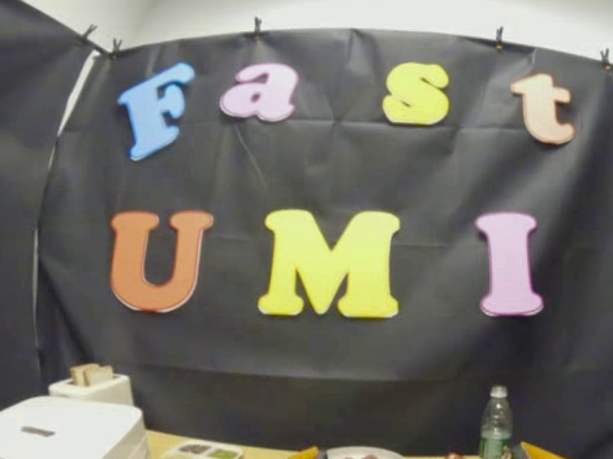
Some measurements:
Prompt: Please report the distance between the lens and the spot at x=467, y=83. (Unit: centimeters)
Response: Roughly 116.9 centimeters from the viewpoint.

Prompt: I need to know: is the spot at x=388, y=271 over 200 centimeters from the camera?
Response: no

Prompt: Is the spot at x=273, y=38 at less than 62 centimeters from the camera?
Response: no

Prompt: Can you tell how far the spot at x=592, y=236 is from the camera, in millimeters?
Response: Its depth is about 950 millimeters.

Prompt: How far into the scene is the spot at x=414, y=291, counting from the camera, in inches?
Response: Looks like 39.4 inches.

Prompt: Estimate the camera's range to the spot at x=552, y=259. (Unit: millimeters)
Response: The camera is 945 millimeters from the spot at x=552, y=259.

